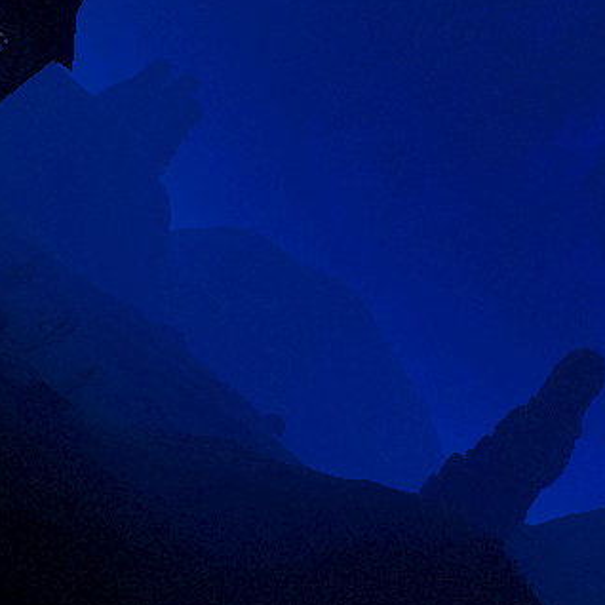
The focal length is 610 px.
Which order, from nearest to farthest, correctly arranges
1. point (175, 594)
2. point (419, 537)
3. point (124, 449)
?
point (175, 594)
point (419, 537)
point (124, 449)

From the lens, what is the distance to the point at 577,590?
68.3 m

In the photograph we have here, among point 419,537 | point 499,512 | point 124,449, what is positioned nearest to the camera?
point 419,537

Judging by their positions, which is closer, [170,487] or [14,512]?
[14,512]

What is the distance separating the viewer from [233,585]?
34329mm

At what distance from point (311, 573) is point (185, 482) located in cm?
2175

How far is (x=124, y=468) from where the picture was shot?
2017 inches

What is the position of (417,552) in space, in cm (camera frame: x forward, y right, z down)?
(3830, 771, 1661)

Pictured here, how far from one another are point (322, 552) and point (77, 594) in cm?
2209

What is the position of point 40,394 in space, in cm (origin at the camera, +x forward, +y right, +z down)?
(4968, -1944, 739)

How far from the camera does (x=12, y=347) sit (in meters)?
65.3

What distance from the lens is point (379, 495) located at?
53.8 m

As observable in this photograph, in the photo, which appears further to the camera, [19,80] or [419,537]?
[419,537]

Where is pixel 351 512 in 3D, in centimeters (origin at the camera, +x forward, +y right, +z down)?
(5084, 440, 1819)

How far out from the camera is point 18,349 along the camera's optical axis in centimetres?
6657

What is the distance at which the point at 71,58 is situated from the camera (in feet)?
80.1

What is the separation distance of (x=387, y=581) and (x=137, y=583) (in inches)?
602

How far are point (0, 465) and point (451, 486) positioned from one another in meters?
48.9

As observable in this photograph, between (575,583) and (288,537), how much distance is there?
4784 centimetres

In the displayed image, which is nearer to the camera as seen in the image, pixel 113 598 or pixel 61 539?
pixel 113 598

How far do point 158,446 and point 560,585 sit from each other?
5199 cm

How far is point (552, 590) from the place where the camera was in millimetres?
69410

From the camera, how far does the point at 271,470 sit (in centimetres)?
6249
